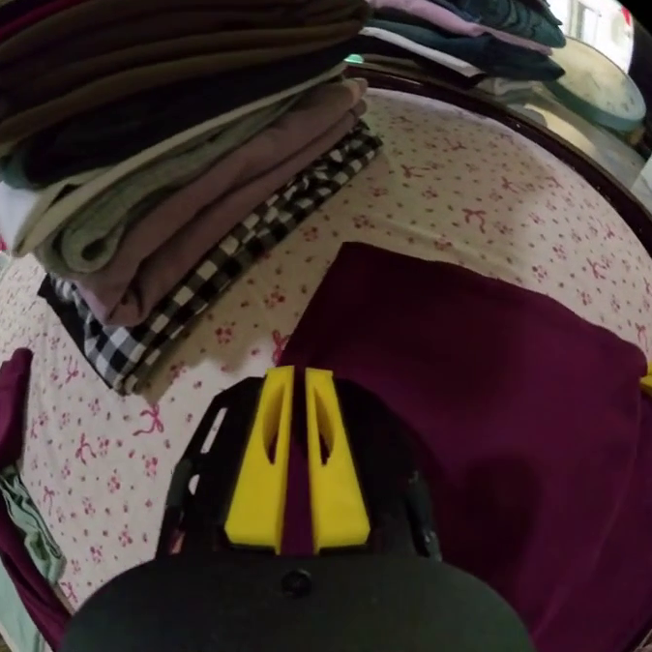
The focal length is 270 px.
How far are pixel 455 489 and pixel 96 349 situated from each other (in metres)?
0.245

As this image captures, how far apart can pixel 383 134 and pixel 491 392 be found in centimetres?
29.6

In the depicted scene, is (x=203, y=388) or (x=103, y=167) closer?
(x=103, y=167)

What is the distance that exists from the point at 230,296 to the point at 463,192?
0.227m

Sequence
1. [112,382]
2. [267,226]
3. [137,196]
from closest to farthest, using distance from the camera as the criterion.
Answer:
[137,196], [112,382], [267,226]

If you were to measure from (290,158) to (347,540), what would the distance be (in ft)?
0.743

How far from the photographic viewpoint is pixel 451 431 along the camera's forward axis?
0.137 m

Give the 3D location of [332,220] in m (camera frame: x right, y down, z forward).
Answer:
(0.006, -0.088, 0.220)

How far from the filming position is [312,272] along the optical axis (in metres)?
0.198

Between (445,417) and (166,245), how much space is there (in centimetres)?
19.1

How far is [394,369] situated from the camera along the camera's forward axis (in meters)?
0.157

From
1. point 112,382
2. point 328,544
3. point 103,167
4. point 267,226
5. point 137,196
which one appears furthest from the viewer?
point 267,226

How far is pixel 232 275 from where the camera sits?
0.634 feet

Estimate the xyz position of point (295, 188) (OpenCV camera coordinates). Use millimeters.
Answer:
(-22, -109, 203)

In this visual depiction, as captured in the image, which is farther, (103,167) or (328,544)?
(103,167)

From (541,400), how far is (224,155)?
249 millimetres

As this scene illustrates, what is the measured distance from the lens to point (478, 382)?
0.482 feet

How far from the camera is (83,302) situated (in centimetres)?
15.6

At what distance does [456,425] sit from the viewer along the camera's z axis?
0.453 feet

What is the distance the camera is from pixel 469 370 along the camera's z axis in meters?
0.151

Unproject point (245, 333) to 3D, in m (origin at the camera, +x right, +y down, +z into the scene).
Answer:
(-0.055, 0.004, 0.182)

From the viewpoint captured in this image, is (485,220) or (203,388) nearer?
(203,388)

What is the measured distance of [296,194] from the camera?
210mm
